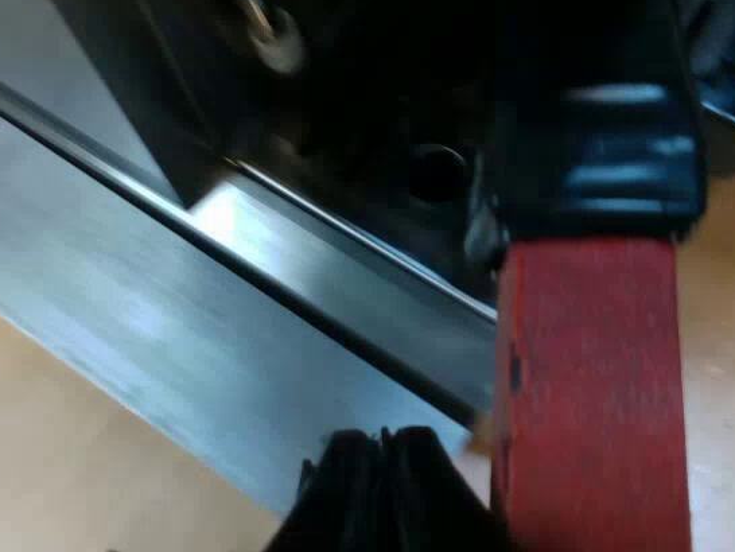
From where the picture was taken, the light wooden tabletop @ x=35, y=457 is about 27.8cm away.
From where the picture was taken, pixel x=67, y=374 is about 28.8cm away.
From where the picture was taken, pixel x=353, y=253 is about 24.1cm away.
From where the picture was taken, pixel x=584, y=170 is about 9.4cm away.
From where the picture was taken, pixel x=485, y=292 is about 23.5cm away.
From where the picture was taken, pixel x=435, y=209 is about 24.4cm away.
